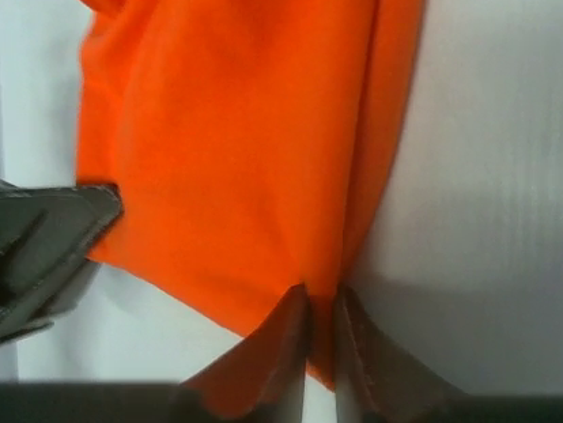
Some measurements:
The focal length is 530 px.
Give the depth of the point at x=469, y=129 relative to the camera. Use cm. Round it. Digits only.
12
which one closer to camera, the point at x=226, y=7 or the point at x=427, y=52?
point at x=427, y=52
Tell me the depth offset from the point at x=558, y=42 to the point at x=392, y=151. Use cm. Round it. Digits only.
3
